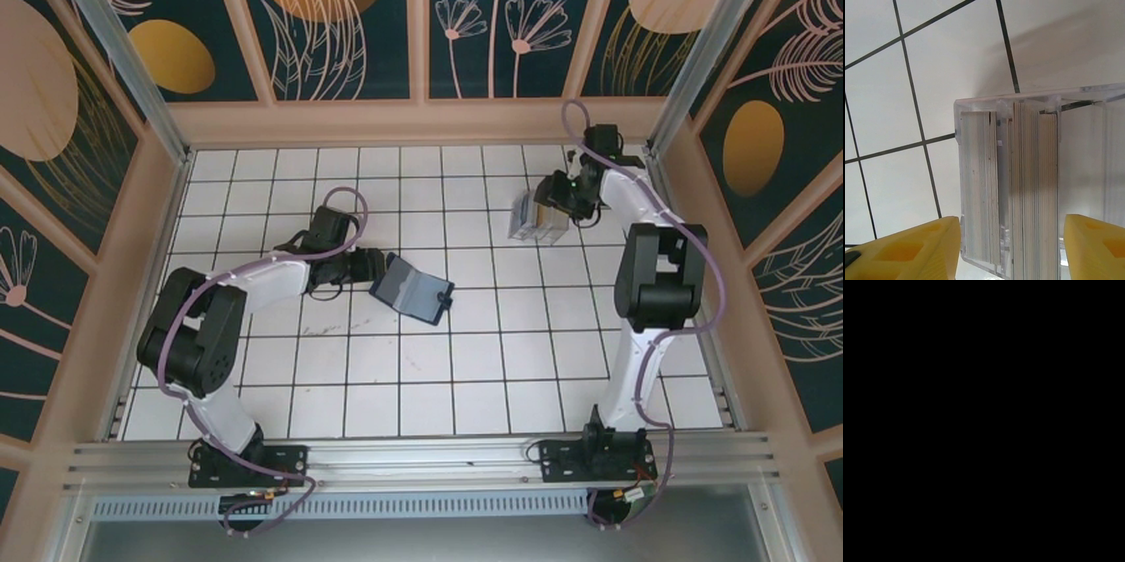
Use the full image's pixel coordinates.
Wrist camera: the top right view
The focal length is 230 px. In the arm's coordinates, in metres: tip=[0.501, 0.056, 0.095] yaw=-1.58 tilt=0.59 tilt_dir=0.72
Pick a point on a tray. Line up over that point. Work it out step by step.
Tray: at (1124, 158)
Going straight down, the gripper lands at: (1056, 186)
Error right in the picture: about 0.043 m
Error up in the picture: about 0.021 m
Picture right, in the arm's axes = (cos(yaw), sin(yaw)) = (cos(-1.58), sin(-1.58)) = (-0.009, -1.000)
Picture up, in the arm's axes = (-sin(yaw), cos(yaw)) = (1.000, -0.009)
Move = error right * picture right + error up * picture up = 0.043 * (-0.009, -1.000) + 0.021 * (1.000, -0.009) = (0.021, -0.043) m
Goal = tip + move = (0.501, 0.056) + (0.021, -0.043) = (0.522, 0.013) m
Distance to move = sqrt(0.021^2 + (-0.043)^2) = 0.048 m
Lined up before the move (within 0.02 m)? 0.048 >= 0.02, so no
